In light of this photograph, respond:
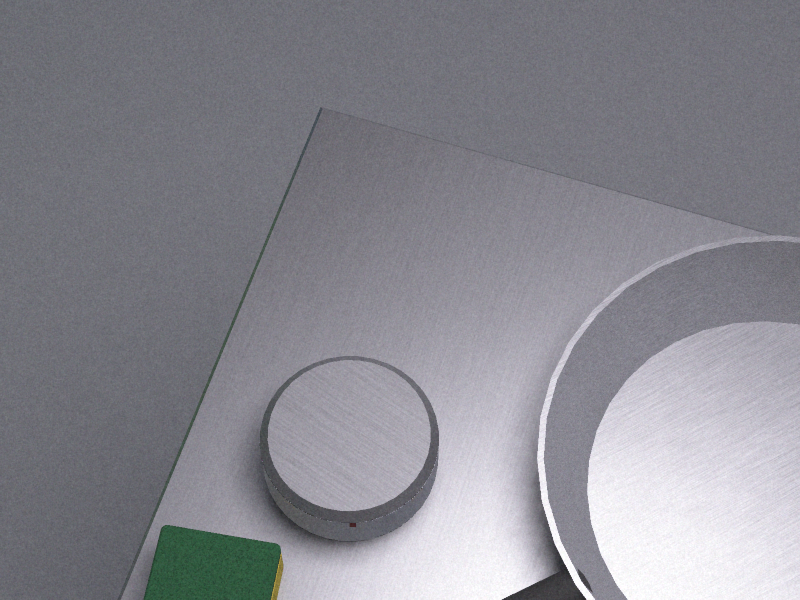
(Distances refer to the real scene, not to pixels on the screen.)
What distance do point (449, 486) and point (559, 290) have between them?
0.12m

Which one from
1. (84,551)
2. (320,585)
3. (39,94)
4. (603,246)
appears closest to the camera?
(320,585)

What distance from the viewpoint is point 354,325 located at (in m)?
0.93

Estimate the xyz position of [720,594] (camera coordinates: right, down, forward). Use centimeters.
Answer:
(15.1, 13.8, 86.3)

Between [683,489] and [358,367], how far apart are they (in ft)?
0.55

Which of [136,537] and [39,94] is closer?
[136,537]

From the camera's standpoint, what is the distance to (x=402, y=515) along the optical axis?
0.87 metres

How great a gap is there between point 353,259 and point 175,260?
0.72 metres

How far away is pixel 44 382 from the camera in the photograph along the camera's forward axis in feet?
5.22

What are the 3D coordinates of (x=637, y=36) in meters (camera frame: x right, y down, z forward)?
(0.227, -0.252, 1.755)

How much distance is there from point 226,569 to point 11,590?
0.72 metres

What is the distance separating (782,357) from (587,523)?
13.6 centimetres

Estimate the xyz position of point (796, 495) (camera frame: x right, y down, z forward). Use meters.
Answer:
(0.191, 0.094, 0.885)

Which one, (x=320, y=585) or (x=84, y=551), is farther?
(x=84, y=551)

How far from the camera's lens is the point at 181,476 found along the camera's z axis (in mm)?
893

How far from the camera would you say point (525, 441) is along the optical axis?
2.959ft

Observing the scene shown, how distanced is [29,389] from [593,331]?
819 mm

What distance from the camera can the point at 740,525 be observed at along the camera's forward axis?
878 mm

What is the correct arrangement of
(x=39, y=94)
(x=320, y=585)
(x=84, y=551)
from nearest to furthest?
1. (x=320, y=585)
2. (x=84, y=551)
3. (x=39, y=94)

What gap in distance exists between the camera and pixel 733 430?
2.955 feet

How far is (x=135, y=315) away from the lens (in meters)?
1.62

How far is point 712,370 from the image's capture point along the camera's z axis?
0.92m

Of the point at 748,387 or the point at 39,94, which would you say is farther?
the point at 39,94
